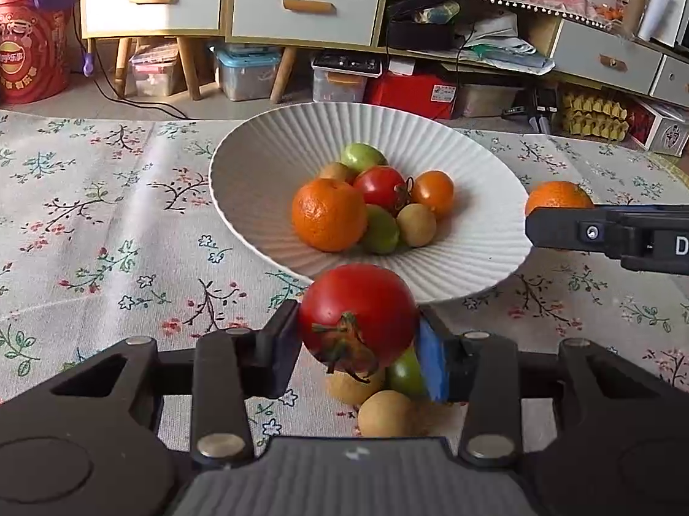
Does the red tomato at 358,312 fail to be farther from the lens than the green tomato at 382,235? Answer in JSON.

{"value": "yes"}

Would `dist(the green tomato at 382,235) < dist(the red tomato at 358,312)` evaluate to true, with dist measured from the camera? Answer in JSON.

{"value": "no"}

